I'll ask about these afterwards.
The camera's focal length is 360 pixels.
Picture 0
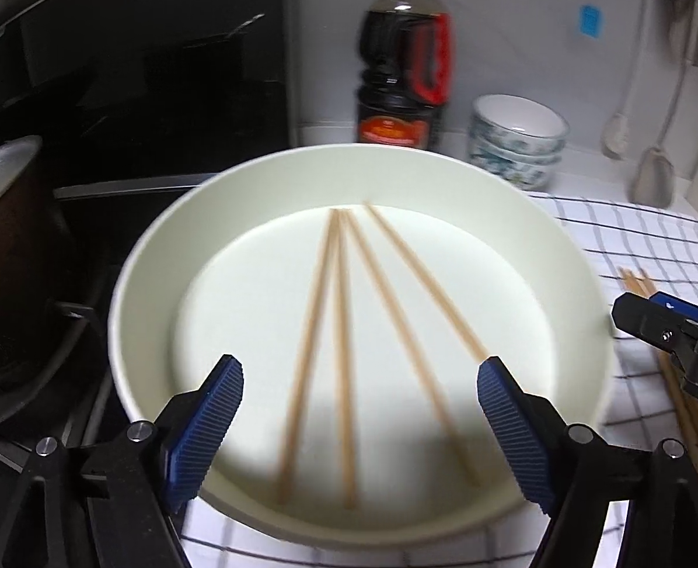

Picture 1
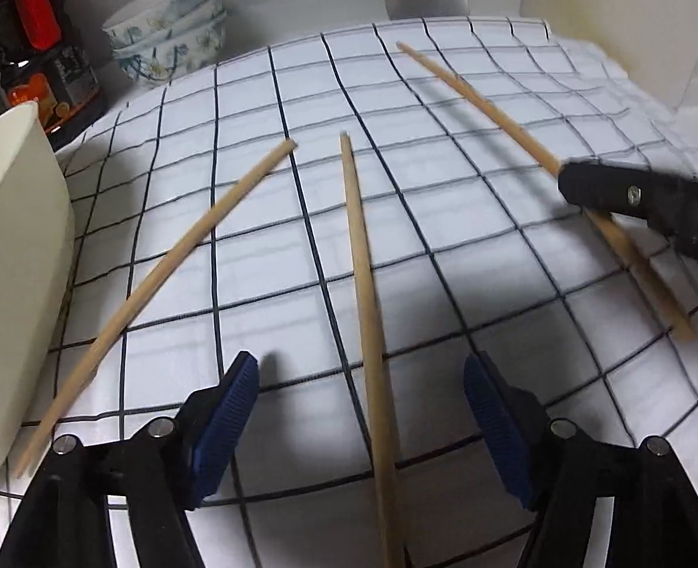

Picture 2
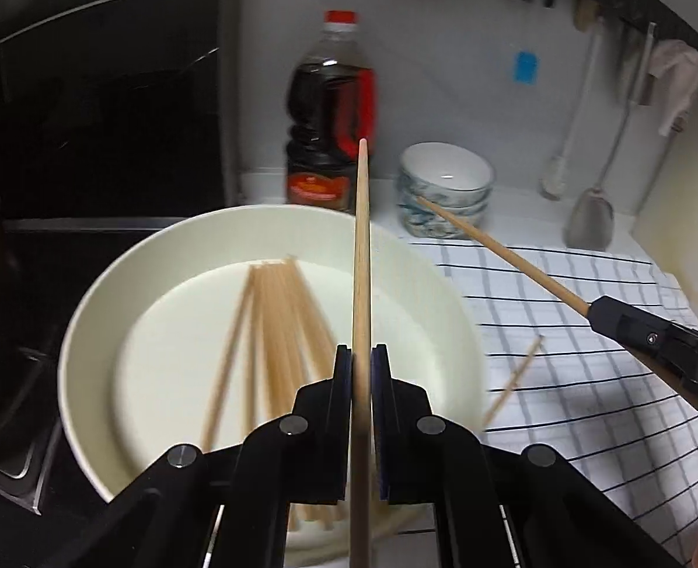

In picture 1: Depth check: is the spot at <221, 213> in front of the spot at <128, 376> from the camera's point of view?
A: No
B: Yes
A
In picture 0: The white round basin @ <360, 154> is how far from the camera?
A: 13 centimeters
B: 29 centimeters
B
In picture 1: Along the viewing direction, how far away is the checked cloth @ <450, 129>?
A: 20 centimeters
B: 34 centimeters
A
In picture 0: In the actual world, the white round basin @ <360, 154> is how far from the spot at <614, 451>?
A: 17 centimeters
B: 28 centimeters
B
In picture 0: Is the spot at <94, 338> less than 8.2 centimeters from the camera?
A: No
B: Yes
A
